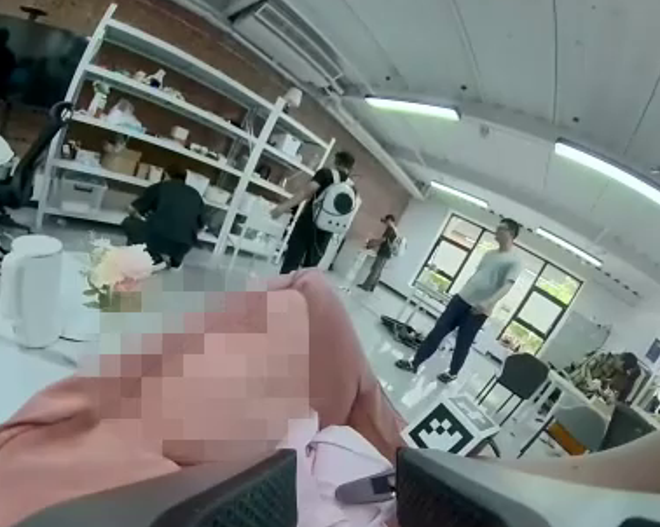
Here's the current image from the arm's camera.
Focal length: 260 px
how far is the spot at 391,152 from the spot at 219,219 in real life
Use centimeters.
~391 cm
how far is the spot at 212,131 from the spot at 432,203 in real life
Use centimeters.
~497 cm
how far is the spot at 428,203 from the spot at 371,77 in real life
Use centimeters.
~356 cm
